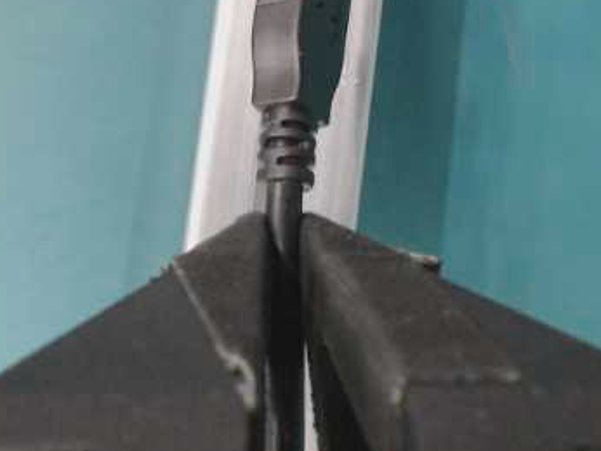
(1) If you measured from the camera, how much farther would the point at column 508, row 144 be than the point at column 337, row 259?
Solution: 0.108 m
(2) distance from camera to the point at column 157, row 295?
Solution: 0.104 m
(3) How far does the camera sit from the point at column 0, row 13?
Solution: 0.219 m
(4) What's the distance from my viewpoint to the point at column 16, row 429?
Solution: 0.073 m
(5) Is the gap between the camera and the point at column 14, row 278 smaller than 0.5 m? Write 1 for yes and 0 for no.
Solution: 1
